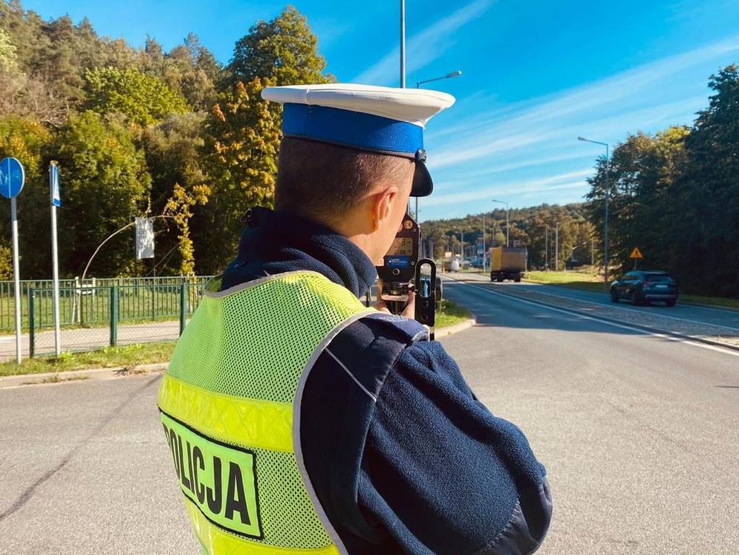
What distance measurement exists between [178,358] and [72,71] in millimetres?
52263

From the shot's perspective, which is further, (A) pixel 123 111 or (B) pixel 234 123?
(A) pixel 123 111

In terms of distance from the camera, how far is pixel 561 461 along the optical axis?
15.1ft

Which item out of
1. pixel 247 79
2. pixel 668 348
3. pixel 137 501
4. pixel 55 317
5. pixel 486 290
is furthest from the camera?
pixel 486 290

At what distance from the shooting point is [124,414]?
6113 mm

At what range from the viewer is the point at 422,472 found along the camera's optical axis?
825 mm

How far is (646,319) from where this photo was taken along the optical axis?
16.3m

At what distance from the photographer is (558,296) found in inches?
1060

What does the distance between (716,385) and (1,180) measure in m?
11.0

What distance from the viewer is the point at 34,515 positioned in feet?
11.9

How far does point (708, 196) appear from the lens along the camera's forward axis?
2912 cm

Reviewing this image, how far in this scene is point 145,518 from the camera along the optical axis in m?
3.57

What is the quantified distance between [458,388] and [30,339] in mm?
10350

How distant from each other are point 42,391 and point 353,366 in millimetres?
7985

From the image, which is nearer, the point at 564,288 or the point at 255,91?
the point at 255,91

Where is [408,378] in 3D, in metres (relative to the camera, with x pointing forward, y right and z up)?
(0.83, 0.06, -0.16)

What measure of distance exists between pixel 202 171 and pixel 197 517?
23.6 m

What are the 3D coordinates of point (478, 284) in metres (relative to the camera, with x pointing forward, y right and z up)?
(43.31, 8.78, -0.53)

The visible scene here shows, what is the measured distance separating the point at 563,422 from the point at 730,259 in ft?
93.8

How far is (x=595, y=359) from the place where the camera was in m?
9.50

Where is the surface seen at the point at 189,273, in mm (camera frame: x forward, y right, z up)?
(18175, -6158, 132)

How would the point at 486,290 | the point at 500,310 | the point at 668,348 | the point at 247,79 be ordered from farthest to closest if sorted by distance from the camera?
the point at 486,290 > the point at 247,79 > the point at 500,310 > the point at 668,348

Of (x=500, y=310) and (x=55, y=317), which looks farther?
(x=500, y=310)
